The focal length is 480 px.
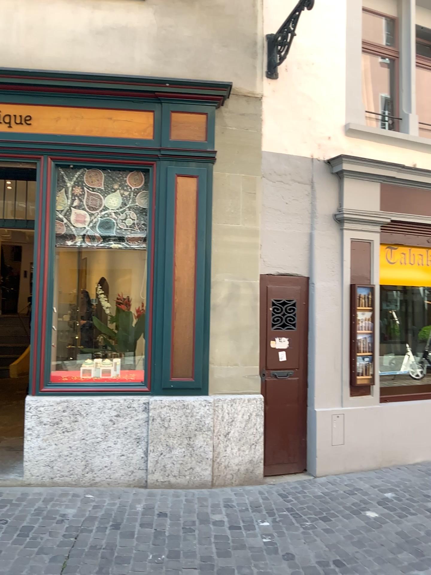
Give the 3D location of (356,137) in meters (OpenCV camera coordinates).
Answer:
(1.43, -1.51, 4.88)

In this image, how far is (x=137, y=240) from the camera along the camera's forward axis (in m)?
4.43

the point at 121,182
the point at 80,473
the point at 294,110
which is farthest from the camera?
the point at 294,110

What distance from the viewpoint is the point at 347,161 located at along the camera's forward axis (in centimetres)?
481

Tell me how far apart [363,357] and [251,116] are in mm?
2622

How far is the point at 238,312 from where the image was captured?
14.5 feet

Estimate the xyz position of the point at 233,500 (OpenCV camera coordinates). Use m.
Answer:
(0.14, 1.75, 3.90)

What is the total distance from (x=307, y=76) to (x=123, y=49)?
71.8 inches

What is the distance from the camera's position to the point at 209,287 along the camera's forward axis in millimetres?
4359

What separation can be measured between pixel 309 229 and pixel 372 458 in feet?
7.79

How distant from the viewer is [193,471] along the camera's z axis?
13.7ft

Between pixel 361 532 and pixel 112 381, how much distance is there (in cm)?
234

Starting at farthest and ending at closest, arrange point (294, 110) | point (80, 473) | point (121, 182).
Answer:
1. point (294, 110)
2. point (121, 182)
3. point (80, 473)

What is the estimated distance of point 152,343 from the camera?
14.0 feet

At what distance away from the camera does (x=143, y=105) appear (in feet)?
14.1

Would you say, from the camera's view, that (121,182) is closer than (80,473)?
No

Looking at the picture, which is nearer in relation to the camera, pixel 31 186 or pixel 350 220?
pixel 31 186

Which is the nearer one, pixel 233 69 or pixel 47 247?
pixel 47 247

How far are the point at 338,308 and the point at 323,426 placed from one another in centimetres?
116

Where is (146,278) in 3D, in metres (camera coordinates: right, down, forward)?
(-0.64, -0.07, 4.34)

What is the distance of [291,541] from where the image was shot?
330 centimetres

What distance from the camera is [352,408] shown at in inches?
188

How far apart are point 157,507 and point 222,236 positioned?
2.35 meters
